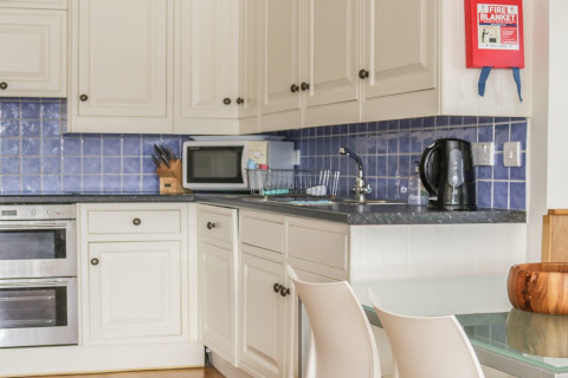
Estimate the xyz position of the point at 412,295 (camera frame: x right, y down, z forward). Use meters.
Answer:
(0.30, 0.25, 2.13)

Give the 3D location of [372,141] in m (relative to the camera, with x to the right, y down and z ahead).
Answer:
(0.38, -0.21, 3.94)

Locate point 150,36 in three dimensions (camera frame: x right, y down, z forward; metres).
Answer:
(-0.68, -0.79, 4.70)

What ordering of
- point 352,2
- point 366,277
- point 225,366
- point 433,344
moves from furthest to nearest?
1. point 225,366
2. point 352,2
3. point 366,277
4. point 433,344

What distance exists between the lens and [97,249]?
4381 millimetres

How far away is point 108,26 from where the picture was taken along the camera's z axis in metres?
4.64

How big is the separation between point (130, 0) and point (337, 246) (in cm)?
234

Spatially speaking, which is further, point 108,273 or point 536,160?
point 108,273

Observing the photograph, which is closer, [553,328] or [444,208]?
[553,328]

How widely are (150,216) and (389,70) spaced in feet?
5.81

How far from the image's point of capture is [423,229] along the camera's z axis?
9.39 feet

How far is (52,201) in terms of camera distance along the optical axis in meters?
4.33

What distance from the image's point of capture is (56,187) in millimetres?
4974

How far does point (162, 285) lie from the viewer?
4.48 m

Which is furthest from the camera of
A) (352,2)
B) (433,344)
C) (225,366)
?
(225,366)

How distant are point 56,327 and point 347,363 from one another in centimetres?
262

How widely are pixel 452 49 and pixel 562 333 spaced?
4.38 feet

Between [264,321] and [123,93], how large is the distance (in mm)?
1663

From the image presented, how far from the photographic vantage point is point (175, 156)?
201 inches

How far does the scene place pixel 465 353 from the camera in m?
1.48

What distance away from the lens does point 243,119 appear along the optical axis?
4751 millimetres

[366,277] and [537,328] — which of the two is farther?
[366,277]

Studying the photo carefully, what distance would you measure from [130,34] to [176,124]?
0.51m
